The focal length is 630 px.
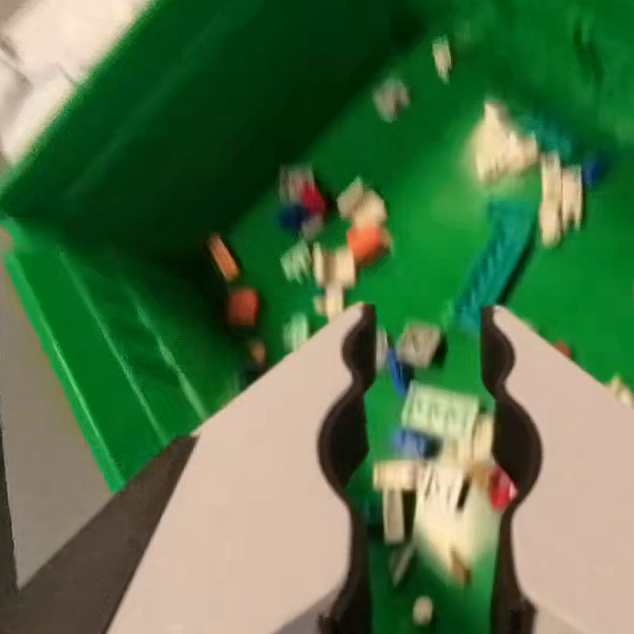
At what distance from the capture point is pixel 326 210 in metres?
0.332

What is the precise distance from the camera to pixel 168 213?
1.119 feet

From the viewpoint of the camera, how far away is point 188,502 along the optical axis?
8.6 centimetres

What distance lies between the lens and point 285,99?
328 mm

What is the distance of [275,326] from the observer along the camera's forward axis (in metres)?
0.328

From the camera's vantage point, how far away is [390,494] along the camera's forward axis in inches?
10.19

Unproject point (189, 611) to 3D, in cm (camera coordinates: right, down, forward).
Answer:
(-1.3, 3.3, 7.0)

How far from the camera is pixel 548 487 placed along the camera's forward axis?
8.0 cm

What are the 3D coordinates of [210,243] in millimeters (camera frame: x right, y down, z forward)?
(-52, -36, 363)

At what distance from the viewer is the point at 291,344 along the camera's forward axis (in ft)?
1.028

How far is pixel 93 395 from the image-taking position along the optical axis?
0.770 feet
